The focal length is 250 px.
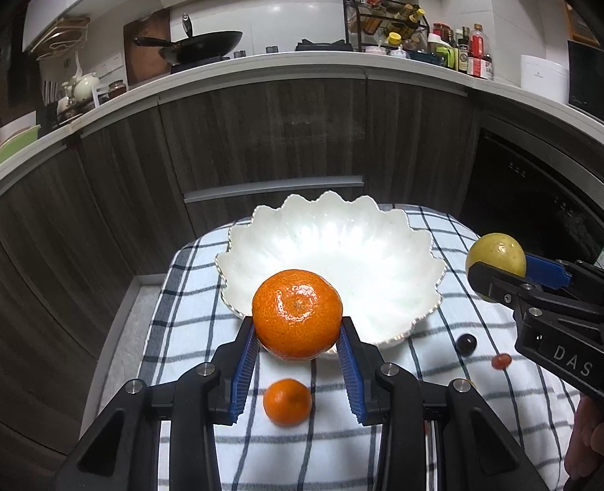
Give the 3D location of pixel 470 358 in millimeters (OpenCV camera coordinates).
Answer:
(205, 132, 225)

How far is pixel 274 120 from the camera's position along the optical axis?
24.57 inches

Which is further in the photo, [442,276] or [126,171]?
[126,171]

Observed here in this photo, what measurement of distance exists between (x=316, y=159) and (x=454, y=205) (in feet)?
1.83

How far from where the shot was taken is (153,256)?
0.88m

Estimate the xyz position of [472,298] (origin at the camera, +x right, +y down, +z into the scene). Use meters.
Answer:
(0.249, 0.073, 0.294)

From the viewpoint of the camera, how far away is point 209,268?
1.221ft

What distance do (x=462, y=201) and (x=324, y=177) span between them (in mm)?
525

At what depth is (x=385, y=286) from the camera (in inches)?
12.84

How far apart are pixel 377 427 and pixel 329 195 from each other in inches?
13.49

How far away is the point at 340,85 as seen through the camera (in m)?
0.57

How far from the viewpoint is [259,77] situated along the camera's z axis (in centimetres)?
54.2

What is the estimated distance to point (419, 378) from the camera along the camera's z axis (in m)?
0.22

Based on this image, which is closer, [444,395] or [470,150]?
[444,395]

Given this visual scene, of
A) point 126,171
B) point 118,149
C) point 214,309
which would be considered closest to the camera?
point 214,309

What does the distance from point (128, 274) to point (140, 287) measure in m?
0.10

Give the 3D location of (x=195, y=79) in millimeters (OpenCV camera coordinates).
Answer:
(-276, -443, 502)

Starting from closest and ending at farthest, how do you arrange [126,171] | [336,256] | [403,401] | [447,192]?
1. [403,401]
2. [336,256]
3. [126,171]
4. [447,192]

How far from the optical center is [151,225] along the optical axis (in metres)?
0.79

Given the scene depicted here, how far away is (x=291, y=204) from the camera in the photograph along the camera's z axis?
401mm

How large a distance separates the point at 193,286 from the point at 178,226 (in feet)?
1.83

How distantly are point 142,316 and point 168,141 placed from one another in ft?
2.36

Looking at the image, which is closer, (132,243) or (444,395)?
(444,395)
